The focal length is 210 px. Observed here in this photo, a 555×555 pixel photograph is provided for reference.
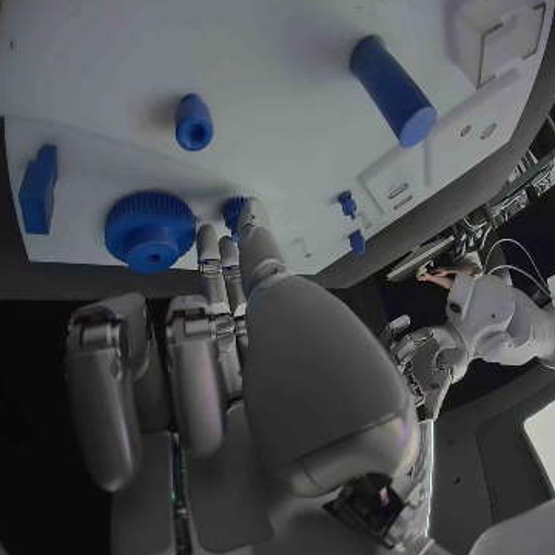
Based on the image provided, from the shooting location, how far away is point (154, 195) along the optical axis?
105 mm

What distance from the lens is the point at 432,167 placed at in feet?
0.543

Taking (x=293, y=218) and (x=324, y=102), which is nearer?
(x=324, y=102)

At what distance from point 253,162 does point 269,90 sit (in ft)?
0.130

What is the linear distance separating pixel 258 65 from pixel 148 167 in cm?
6.8

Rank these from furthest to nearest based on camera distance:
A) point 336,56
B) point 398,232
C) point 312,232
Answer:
point 398,232, point 312,232, point 336,56

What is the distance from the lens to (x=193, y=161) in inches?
3.56

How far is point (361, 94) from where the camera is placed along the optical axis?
0.278 ft

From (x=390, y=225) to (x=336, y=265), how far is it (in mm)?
129

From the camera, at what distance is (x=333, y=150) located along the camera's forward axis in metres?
0.123

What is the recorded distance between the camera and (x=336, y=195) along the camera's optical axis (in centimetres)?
17.8

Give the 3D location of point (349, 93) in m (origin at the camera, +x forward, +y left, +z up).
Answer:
(0.082, -0.034, 0.072)

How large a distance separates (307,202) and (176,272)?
14.2cm

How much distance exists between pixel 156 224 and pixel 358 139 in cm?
13.6

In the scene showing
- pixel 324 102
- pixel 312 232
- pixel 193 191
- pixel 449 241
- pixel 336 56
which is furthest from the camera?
pixel 449 241

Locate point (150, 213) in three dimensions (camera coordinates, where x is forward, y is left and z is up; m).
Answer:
(0.103, 0.073, 0.029)

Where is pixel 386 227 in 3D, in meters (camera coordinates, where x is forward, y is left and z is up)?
(0.317, -0.184, 0.068)

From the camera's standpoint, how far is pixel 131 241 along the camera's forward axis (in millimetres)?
106

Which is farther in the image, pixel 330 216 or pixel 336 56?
pixel 330 216

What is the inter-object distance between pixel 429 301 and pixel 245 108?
9.521ft

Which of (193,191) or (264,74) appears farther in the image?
(193,191)

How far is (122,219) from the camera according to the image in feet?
0.316

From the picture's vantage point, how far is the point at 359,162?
14.5cm
